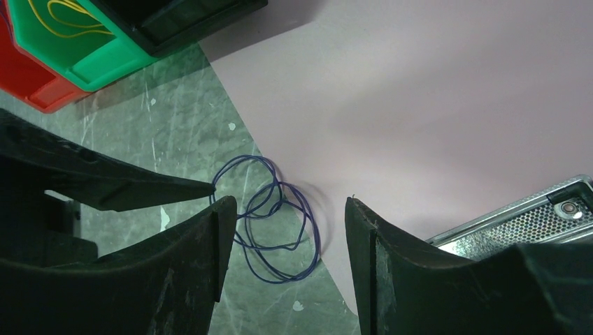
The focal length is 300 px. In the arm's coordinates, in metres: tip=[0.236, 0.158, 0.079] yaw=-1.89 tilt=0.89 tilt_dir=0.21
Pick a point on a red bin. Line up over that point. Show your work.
Red bin: at (29, 80)
Where the gripper would land: (348, 181)
Gap right in the picture ≈ -0.396 m
Gap up in the picture ≈ 0.091 m
Picture right, in the arm's axes = (cos(yaw), sin(yaw)) = (cos(-1.89), sin(-1.89)) = (-0.314, -0.949)
Picture up, in the arm's axes = (-sin(yaw), cos(yaw)) = (0.949, -0.314)
Move = gap right · picture right + gap up · picture up = -0.396 · (-0.314, -0.949) + 0.091 · (0.949, -0.314) = (0.211, 0.347) m
New position = tip + move = (0.236, 0.158) + (0.211, 0.347) = (0.447, 0.505) m
Distance to move = √(0.211² + 0.347²) = 0.406 m
Lined up already (within 0.02 m)? 0.406 ≥ 0.02, so no
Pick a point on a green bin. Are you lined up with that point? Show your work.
Green bin: at (93, 58)
Where the gripper would land: (348, 181)
Gap right in the picture ≈ -0.231 m
Gap up in the picture ≈ 0.099 m
Picture right, in the arm's axes = (cos(yaw), sin(yaw)) = (cos(-1.89), sin(-1.89)) = (-0.314, -0.949)
Picture up, in the arm's axes = (-sin(yaw), cos(yaw)) = (0.949, -0.314)
Move = gap right · picture right + gap up · picture up = -0.231 · (-0.314, -0.949) + 0.099 · (0.949, -0.314) = (0.166, 0.188) m
New position = tip + move = (0.236, 0.158) + (0.166, 0.188) = (0.402, 0.346) m
Distance to move = √(0.166² + 0.188²) = 0.251 m
Lined up (within 0.02 m)? 0.251 ≥ 0.02, so no
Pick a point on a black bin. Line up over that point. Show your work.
Black bin: at (163, 24)
Where the gripper would land: (348, 181)
Gap right in the picture ≈ -0.130 m
Gap up in the picture ≈ 0.113 m
Picture right, in the arm's axes = (cos(yaw), sin(yaw)) = (cos(-1.89), sin(-1.89)) = (-0.314, -0.949)
Picture up, in the arm's axes = (-sin(yaw), cos(yaw)) = (0.949, -0.314)
Move = gap right · picture right + gap up · picture up = -0.130 · (-0.314, -0.949) + 0.113 · (0.949, -0.314) = (0.148, 0.088) m
New position = tip + move = (0.236, 0.158) + (0.148, 0.088) = (0.384, 0.246) m
Distance to move = √(0.148² + 0.088²) = 0.172 m
Lined up already (within 0.02 m)? 0.172 ≥ 0.02, so no
